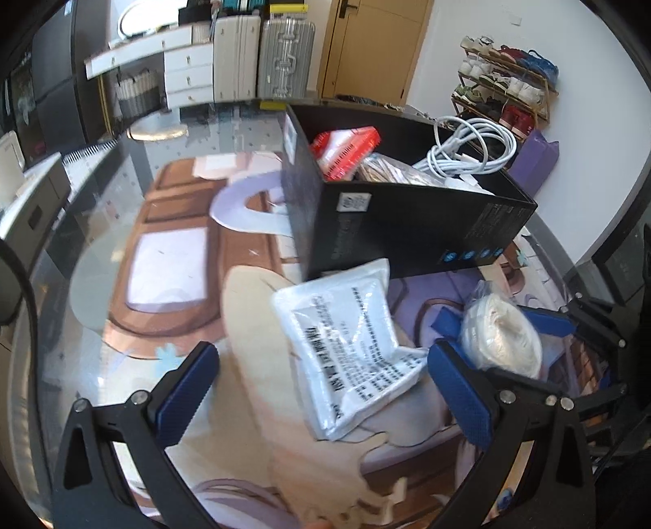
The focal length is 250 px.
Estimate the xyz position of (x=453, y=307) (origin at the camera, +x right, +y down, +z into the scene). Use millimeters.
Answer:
(90, 26, 156)

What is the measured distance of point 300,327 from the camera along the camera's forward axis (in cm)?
12.5

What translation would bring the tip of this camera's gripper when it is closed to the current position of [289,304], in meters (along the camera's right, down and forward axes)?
(-0.018, -0.017, 0.000)

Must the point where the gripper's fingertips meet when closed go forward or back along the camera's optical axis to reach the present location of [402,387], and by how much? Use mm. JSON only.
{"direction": "back", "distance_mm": 23}

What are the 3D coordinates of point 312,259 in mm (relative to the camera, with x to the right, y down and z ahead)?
(-6, -6, 125)

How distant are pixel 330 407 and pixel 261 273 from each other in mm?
87

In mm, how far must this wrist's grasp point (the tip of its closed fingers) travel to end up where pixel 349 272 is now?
37

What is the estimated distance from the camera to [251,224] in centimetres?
17.3

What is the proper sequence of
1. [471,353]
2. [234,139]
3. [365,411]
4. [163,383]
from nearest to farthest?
1. [163,383]
2. [365,411]
3. [471,353]
4. [234,139]

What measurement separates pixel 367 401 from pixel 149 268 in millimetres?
152

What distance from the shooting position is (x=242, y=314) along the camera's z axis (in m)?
0.131

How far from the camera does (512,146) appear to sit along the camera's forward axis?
12.9 centimetres

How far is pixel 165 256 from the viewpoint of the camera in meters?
0.144

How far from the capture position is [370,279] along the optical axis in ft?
0.436

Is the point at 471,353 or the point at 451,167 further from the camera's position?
the point at 451,167

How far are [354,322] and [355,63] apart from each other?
95.62 inches

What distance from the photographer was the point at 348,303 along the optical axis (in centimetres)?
12.8

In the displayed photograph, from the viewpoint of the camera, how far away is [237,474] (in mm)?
79

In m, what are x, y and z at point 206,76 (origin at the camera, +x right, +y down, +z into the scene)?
(-0.775, -1.277, 1.133)

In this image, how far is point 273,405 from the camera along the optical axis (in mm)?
104

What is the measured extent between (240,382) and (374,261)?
9.6cm

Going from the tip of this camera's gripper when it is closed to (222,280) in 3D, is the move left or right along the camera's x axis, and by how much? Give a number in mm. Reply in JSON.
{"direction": "left", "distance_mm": 61}

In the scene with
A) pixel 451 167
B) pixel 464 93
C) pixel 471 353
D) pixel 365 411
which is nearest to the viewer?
pixel 365 411

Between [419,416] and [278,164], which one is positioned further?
[278,164]

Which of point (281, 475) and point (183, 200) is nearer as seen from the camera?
point (281, 475)

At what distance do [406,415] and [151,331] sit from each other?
0.145 meters

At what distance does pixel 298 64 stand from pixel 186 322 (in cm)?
177.3
